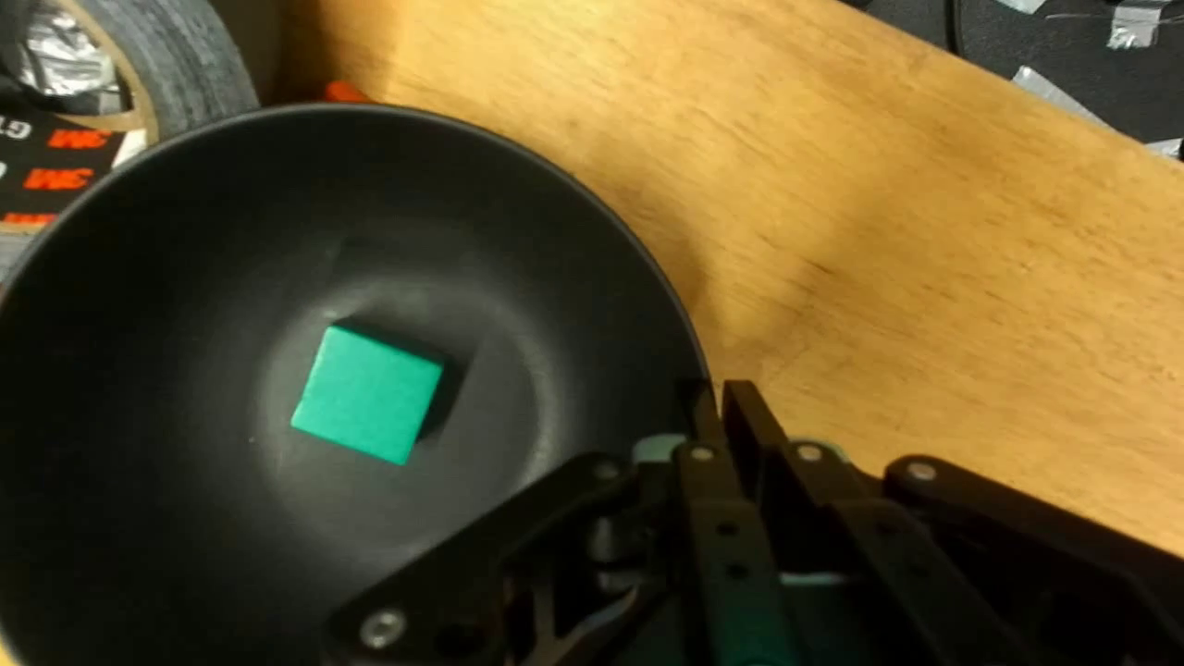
check: width of the green cube seen at [372, 382] < 0.6 in?
Answer:
No
how far away is the green cube seen at [372, 382] from the camera in this shot
Answer in inches. Roughly is fine. Use a full sentence.
Answer:
From the lens, the green cube seen at [372, 382] is about 8 in away.
What is the distance between the camera and the black bowl seen at [199, 525]? Answer in inches. Roughly is fine. Use a full sentence.
Answer:
The black bowl seen at [199, 525] has a depth from the camera of 7 in.
